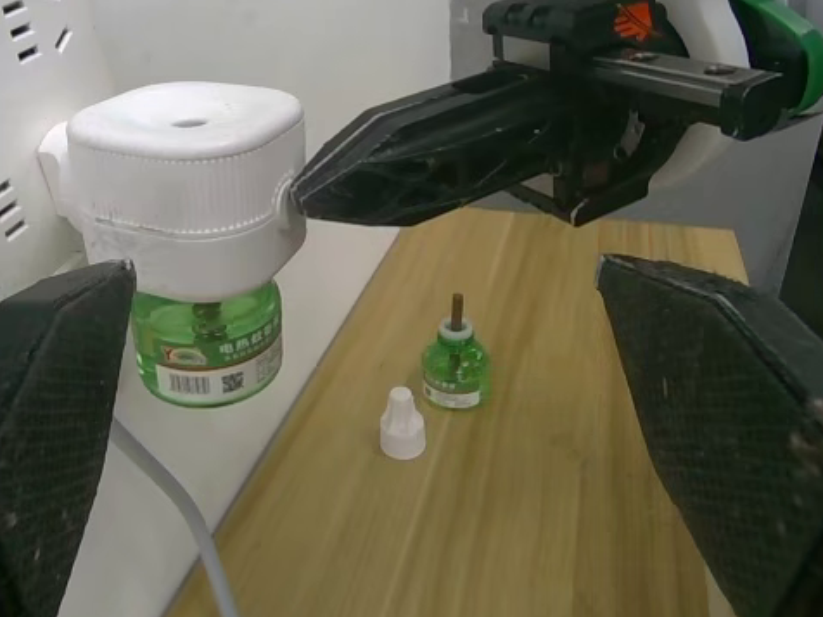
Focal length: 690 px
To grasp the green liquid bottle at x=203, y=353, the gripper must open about 3.9 cm.
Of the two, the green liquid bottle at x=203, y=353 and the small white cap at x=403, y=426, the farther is the small white cap.
